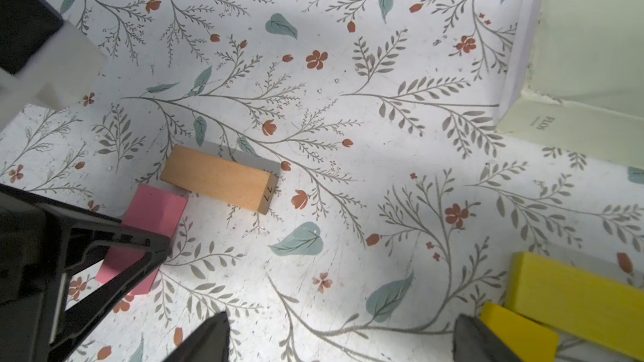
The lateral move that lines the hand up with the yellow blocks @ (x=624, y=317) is 13 centimetres right.
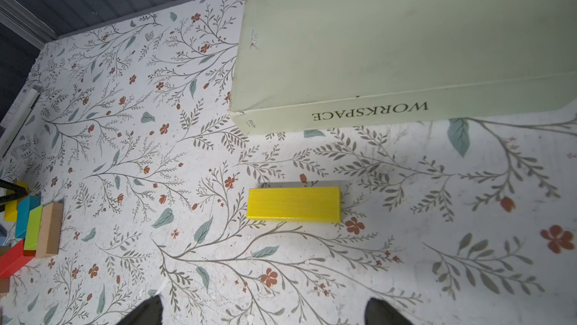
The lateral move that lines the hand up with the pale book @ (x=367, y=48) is 9 centimetres right.
